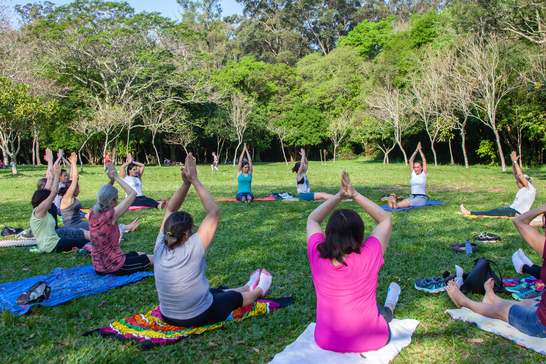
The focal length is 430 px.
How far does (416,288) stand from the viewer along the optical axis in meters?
5.10

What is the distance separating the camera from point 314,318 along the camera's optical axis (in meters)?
4.26

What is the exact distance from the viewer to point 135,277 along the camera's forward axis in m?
5.56

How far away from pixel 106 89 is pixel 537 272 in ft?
108

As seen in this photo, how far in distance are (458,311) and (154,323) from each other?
296 cm

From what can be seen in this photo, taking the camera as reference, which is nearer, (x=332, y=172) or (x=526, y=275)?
(x=526, y=275)

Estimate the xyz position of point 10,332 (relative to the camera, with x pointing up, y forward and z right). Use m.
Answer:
(-1.39, 4.00, -2.43)

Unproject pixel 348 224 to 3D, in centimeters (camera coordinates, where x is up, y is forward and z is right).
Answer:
(-31, 321, 55)

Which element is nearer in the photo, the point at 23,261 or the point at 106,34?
the point at 23,261

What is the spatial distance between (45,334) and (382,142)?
136 ft

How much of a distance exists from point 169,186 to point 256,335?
15173 millimetres

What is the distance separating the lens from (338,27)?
58.3 m

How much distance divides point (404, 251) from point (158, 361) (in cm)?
434

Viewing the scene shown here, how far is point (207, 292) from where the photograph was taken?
4.01 metres

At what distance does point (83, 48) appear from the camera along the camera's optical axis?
3114 centimetres

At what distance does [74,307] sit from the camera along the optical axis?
4592 mm

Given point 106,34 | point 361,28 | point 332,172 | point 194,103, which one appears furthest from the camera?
point 361,28

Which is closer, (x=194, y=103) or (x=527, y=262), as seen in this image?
(x=527, y=262)

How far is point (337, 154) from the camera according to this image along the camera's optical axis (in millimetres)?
48621

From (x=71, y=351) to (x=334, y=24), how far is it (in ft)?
197

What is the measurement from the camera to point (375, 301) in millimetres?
3408

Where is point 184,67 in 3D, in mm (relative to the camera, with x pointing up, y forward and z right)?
(9676, 35784, -7509)

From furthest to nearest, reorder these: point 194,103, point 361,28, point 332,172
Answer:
point 361,28
point 194,103
point 332,172
